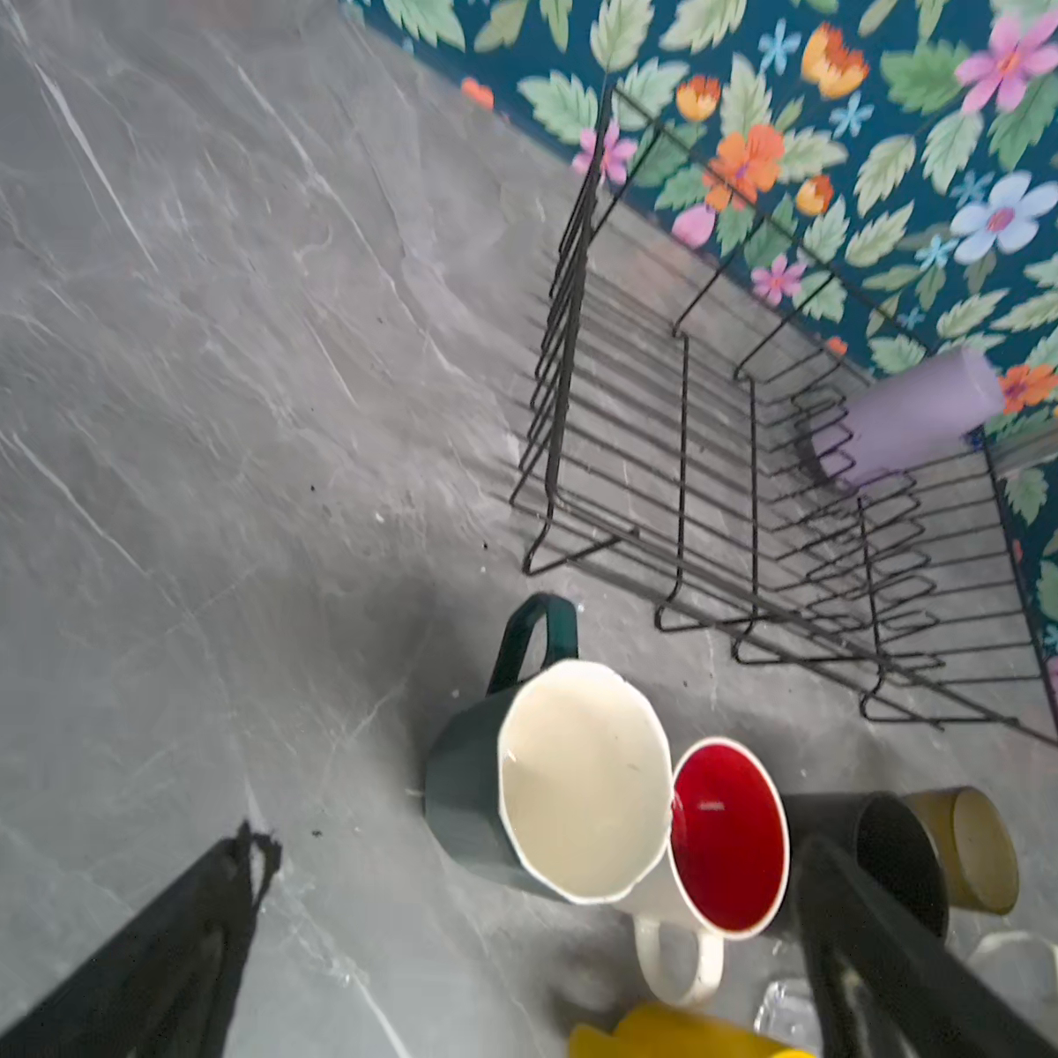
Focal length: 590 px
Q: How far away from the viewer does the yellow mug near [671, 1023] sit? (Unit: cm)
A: Around 29.1 centimeters
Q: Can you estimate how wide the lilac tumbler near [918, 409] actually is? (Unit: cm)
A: Around 7.3 centimeters
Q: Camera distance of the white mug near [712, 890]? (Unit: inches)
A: Around 12.4 inches
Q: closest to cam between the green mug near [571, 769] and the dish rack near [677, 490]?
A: The green mug
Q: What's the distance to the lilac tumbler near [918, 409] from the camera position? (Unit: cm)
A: Around 49.0 centimeters
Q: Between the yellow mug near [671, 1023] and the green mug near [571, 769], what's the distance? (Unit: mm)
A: Around 128 millimeters
